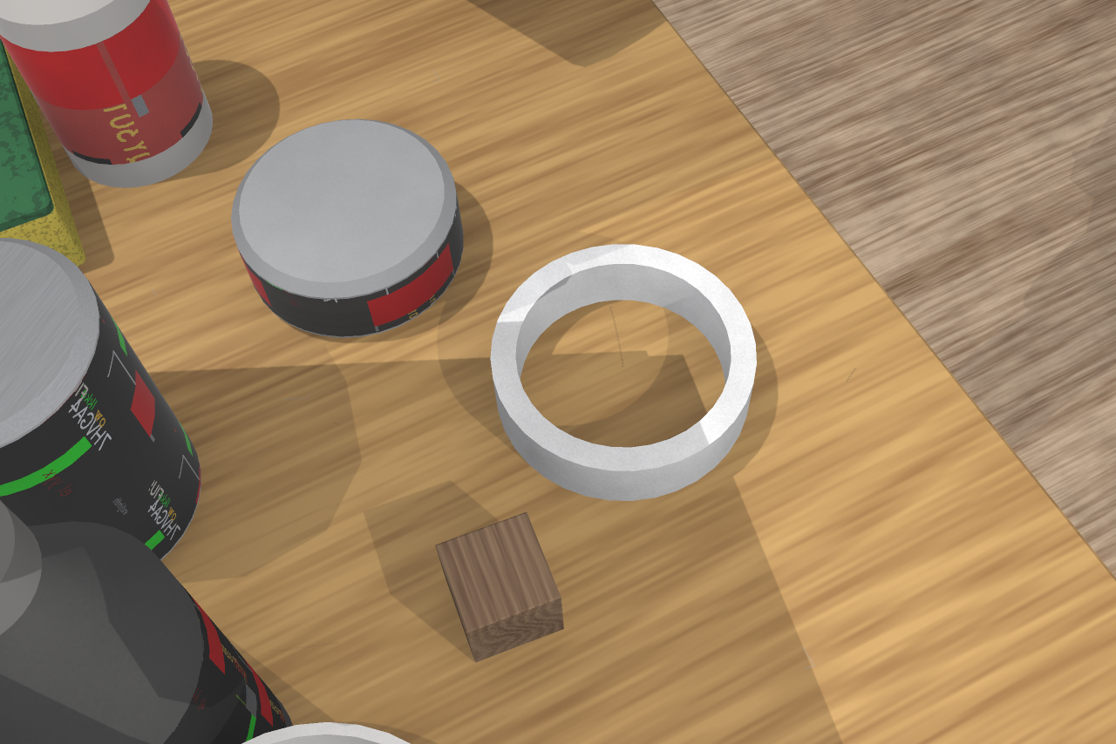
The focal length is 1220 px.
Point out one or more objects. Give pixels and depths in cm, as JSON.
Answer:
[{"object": "cube", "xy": [501, 586], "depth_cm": 38.1}]

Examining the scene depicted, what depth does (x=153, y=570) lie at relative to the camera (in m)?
0.28

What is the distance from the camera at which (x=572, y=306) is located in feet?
1.53

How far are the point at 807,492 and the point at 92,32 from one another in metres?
0.30

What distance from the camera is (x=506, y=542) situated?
1.274 feet

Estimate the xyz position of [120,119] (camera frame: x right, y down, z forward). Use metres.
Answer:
(-0.170, -0.098, 0.475)

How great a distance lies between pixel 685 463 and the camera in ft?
1.35

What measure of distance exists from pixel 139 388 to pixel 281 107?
193mm

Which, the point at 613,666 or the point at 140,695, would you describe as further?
the point at 613,666

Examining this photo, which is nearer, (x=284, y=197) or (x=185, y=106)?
(x=284, y=197)

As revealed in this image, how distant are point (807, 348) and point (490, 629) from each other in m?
0.16

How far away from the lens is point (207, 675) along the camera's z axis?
29.9 centimetres

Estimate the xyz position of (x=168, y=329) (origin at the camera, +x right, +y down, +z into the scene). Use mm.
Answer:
(-150, -16, 471)

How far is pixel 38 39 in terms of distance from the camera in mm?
436

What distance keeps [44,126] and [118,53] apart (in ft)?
0.32

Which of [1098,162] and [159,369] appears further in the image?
[1098,162]

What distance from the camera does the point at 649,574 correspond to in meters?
0.41

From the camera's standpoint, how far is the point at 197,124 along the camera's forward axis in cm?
50.7
